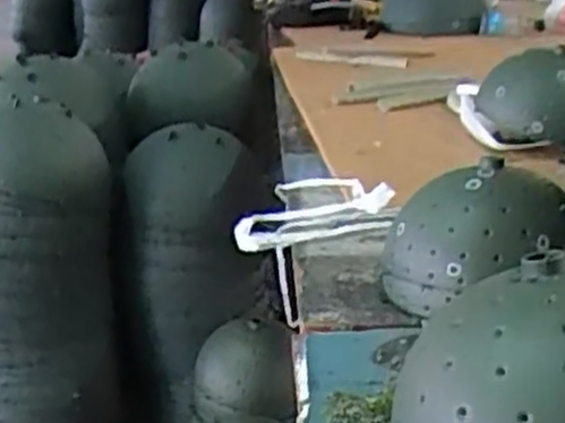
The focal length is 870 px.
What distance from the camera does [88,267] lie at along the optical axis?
1.670m

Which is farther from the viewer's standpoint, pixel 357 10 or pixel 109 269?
pixel 357 10

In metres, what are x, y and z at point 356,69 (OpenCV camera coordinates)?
(0.167, -0.321, 1.978)

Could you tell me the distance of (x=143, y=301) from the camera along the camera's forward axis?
1861 millimetres

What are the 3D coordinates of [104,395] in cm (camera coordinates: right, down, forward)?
(-35.5, 36.7, 172.6)

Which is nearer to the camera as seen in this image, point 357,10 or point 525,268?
point 525,268

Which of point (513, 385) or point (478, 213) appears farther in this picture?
point (478, 213)

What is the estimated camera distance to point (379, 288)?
886 millimetres

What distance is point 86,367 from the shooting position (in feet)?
5.535

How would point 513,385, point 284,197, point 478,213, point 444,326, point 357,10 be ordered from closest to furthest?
point 513,385 < point 444,326 < point 478,213 < point 284,197 < point 357,10

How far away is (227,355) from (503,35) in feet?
3.769

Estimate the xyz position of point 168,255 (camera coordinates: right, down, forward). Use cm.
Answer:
(-23.9, 9.1, 181.5)

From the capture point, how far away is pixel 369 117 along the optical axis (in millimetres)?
1614

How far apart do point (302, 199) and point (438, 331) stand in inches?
27.53

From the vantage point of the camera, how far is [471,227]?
0.791 meters

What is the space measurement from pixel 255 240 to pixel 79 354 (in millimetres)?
776

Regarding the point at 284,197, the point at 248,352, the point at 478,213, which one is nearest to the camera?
the point at 478,213

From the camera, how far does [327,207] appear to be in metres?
1.109

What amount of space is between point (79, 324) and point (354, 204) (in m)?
0.781

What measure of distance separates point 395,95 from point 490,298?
47.39 inches

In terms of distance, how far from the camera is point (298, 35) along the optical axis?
110.47 inches

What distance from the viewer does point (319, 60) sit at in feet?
6.852

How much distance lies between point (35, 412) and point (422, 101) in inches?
36.67
